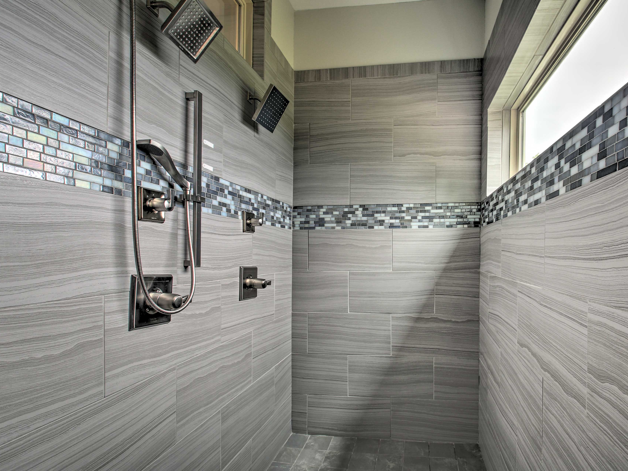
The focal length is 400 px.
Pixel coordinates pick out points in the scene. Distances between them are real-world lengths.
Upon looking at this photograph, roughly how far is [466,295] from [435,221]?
51 cm

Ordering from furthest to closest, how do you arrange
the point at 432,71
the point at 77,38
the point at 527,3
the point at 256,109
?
the point at 432,71 → the point at 256,109 → the point at 527,3 → the point at 77,38

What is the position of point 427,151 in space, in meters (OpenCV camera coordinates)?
(0.74, -0.54, 2.58)

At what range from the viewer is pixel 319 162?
2.69 m

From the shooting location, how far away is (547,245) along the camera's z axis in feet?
4.08

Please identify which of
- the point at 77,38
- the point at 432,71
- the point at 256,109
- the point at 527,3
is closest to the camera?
the point at 77,38

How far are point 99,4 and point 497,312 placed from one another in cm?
199

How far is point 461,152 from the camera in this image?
2.55m

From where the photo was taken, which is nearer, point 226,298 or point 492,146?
point 226,298

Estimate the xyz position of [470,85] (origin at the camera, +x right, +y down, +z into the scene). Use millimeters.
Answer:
(1002, -956, 2528)

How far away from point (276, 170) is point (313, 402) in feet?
5.05

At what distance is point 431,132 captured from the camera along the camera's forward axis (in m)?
2.57

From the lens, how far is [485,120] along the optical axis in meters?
2.42

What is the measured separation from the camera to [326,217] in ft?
8.72

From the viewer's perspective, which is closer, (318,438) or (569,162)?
(569,162)

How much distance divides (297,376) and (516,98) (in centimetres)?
214

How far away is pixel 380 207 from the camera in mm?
2606

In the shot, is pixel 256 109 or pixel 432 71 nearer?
pixel 256 109

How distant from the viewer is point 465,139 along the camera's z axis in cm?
254

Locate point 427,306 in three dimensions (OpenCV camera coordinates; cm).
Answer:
(73, 46, 255)

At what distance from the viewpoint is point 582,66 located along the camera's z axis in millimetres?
1322

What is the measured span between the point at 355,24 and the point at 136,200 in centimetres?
220

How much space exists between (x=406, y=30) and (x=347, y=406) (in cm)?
249
